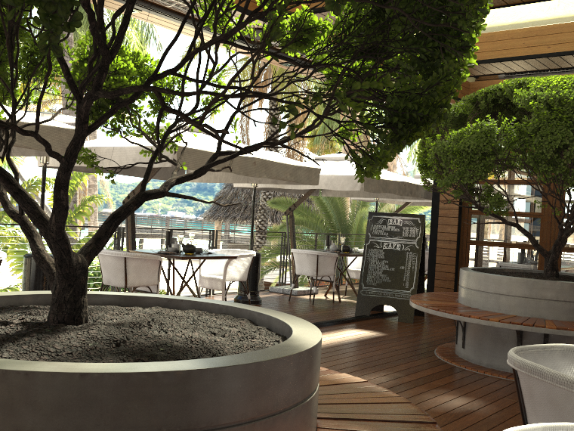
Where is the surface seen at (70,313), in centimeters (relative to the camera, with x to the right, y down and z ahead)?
(-74, 33, 228)

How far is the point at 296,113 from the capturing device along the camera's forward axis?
4.85ft

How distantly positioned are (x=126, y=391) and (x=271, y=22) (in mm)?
2143

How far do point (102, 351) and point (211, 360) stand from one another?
36cm

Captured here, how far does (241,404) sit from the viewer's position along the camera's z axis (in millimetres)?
1855

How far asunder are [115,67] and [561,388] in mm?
2479

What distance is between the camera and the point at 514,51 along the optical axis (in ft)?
22.3

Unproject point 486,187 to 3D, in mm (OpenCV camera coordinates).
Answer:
(2170, -300, 7320)

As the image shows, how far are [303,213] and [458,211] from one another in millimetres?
7803

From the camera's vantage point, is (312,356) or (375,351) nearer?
(312,356)

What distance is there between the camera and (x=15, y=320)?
2.39 meters

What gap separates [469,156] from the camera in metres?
5.54

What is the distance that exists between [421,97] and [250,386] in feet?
3.71

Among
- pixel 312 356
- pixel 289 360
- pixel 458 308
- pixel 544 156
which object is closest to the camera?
pixel 289 360

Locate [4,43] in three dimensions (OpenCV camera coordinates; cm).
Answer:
(-136, -82, 319)

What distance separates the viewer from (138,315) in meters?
2.54

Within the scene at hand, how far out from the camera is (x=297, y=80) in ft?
8.57

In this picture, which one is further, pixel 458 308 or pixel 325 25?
pixel 458 308

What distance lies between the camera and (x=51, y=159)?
24.9 ft

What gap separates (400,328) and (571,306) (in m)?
2.64

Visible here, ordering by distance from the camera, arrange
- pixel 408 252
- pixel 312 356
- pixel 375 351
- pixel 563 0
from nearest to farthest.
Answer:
1. pixel 312 356
2. pixel 375 351
3. pixel 563 0
4. pixel 408 252

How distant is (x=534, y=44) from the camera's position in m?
6.68

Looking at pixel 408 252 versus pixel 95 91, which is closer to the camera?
pixel 95 91
